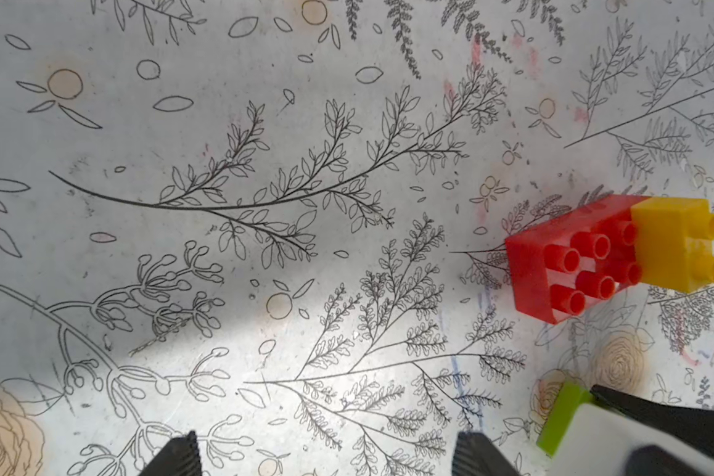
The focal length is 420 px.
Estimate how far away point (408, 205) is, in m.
0.16
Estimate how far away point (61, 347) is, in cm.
12.3
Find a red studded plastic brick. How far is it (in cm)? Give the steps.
Position in the image: (573, 261)
Opposite edges: (513, 288), (635, 238)
Size in the image = sqrt((635 - 513)^2 + (288 - 238)^2) = 132 px
True size ≈ 5.1 cm
Distance from the camera = focal length * true size / size in the image = 420 * 5.1 / 132 = 16.2 cm
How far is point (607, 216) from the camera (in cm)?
16.6
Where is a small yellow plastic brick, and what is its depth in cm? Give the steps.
Position in the image: (676, 225)
Opposite edges: (675, 198), (681, 291)
Size in the image = sqrt((681 - 675)^2 + (291 - 198)^2) = 93 px
True size ≈ 3.4 cm
Distance from the camera = focal length * true size / size in the image = 420 * 3.4 / 93 = 15.4 cm
